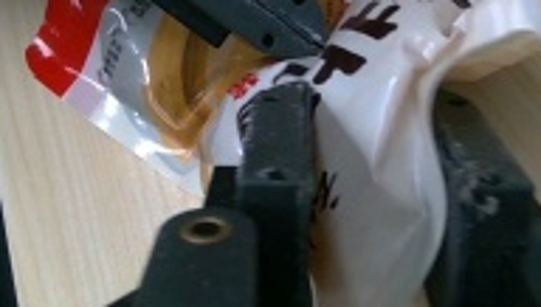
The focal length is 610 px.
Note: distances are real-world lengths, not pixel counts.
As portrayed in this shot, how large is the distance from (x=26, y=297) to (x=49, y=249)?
0.046 feet

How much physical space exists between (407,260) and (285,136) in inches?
0.85

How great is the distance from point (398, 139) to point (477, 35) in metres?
0.018

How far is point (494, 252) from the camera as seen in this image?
0.233ft

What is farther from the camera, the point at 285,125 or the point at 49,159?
the point at 49,159

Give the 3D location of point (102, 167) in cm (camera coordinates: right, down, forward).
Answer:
(-4.8, 0.4, 18.1)

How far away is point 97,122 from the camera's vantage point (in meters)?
0.180

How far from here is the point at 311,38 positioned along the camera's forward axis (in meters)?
0.131

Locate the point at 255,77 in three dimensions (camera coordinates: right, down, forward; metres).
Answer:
(-0.003, -0.017, 0.134)

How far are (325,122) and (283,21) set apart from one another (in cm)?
4.9

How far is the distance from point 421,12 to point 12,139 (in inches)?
6.46

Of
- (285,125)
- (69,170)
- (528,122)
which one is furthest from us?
(69,170)

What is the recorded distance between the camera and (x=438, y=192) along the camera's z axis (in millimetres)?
76

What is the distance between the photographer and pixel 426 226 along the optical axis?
75 mm

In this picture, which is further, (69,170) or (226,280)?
(69,170)

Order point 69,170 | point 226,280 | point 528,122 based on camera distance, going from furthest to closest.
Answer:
point 69,170, point 528,122, point 226,280

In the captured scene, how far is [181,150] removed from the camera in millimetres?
164

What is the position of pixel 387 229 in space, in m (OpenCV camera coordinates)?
(0.014, 0.009, 0.076)

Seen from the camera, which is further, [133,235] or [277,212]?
[133,235]

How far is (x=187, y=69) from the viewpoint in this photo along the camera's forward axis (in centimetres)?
16.3

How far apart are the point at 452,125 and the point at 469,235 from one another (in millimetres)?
19

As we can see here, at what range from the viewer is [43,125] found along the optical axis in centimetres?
20.2

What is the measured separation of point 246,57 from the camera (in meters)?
0.151
